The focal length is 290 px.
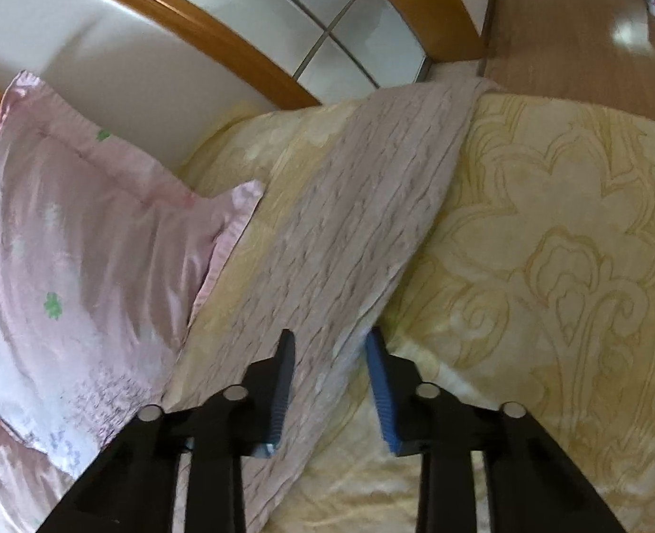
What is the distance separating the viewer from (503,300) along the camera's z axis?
94 millimetres

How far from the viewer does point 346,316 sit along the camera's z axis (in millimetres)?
136

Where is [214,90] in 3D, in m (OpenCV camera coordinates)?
(-0.183, -0.281, 0.383)

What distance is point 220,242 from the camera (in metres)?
0.248

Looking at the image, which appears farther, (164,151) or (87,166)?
(164,151)

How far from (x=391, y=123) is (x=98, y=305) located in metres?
0.261

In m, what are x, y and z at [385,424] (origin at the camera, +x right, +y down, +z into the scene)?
(0.017, 0.046, 0.076)

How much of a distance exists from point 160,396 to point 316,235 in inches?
8.93

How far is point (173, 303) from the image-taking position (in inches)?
8.89

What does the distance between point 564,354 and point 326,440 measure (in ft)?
0.359

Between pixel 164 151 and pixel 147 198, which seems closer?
pixel 147 198

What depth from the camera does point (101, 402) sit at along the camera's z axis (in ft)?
0.636

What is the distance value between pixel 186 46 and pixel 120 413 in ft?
1.650

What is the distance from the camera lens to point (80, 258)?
18.4 cm

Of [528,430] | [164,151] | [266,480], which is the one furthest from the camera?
[164,151]

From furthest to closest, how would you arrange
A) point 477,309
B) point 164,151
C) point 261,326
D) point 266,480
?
point 164,151 → point 261,326 → point 266,480 → point 477,309

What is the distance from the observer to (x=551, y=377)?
0.236ft

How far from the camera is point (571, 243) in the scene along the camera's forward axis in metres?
0.080

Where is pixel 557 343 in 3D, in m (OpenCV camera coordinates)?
(0.078, 0.026, 0.074)

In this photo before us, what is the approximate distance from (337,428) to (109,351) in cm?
20.6

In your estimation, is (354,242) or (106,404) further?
(106,404)

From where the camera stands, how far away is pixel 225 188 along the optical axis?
27.8 cm

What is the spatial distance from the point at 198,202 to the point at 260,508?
28.1cm
